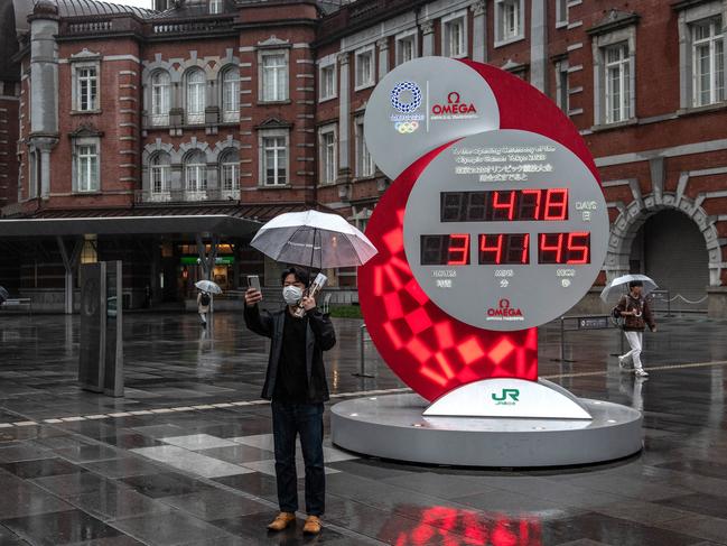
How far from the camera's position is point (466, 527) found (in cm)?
641

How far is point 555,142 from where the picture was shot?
9.62 m

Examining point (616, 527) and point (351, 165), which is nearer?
point (616, 527)

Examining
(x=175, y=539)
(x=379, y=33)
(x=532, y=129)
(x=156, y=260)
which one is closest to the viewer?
(x=175, y=539)

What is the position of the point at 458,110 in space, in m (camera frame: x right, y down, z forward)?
(1.04, -1.78, 10.10)

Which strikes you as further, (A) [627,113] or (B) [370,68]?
(B) [370,68]

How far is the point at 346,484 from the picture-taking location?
25.4 feet

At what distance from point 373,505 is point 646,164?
25345 mm

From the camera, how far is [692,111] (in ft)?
93.6

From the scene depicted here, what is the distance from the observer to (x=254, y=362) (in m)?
18.8

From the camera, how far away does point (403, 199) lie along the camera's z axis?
10.1 metres

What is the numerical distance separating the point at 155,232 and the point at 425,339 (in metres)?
31.7

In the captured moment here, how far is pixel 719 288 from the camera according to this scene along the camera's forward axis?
93.1ft

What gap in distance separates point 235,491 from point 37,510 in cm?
151

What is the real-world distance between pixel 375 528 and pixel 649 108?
26.3 metres

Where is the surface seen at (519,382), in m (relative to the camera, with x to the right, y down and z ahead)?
(1.60, 1.13, 9.49)

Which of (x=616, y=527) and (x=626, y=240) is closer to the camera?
(x=616, y=527)

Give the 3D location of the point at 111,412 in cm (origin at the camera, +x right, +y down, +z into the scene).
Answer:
(-326, 180, 1191)

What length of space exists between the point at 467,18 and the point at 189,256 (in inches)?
893

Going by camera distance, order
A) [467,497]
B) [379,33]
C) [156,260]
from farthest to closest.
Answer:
[156,260] → [379,33] → [467,497]

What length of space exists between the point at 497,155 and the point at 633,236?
2303cm

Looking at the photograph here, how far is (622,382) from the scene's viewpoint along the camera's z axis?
1478 centimetres

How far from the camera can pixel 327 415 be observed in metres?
11.6
